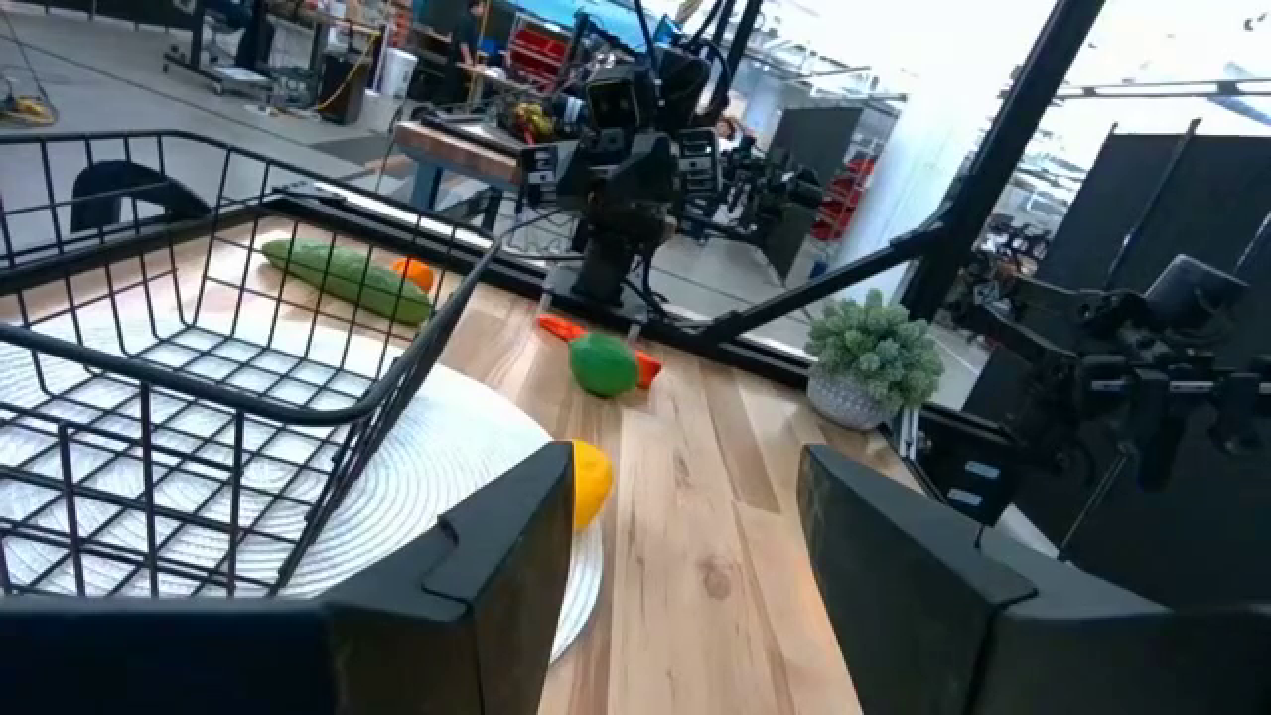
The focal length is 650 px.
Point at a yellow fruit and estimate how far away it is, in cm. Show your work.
Pixel: (592, 467)
Opposite edges: (592, 445), (594, 516)
Apparent size = √((594 − 592)² + (516 − 445)²) = 71 px
Real size ≈ 4.2 cm
Depth = focal length × real size ÷ apparent size = 650 × 4.2 ÷ 71 = 38.5 cm
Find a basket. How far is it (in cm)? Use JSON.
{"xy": [209, 388], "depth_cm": 17.0}
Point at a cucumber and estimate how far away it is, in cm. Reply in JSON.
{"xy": [378, 286], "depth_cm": 53.1}
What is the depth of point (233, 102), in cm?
449.6
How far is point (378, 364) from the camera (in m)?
0.470
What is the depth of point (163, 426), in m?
0.334
